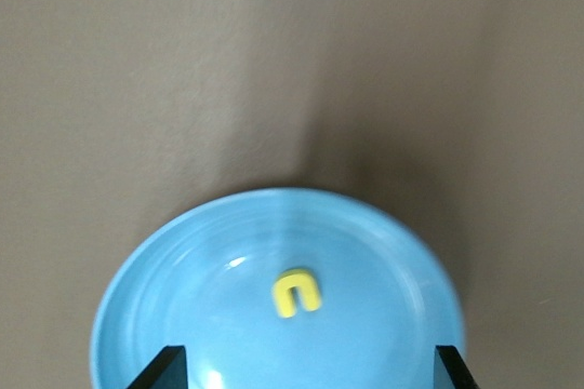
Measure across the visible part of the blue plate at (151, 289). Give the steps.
Actual span: about 18.8 cm
Opposite edges: (95, 319), (461, 319)
Apparent span = 461 - 95 = 366 px
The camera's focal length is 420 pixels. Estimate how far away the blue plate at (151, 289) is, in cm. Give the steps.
Depth = focal length * actual span / apparent span = 420 * 18.8 / 366 = 21.6 cm
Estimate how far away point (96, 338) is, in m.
0.207
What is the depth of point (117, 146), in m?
0.214
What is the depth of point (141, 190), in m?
0.220
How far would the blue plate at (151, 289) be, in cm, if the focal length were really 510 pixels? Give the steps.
Depth = focal length * actual span / apparent span = 510 * 18.8 / 366 = 26.2 cm
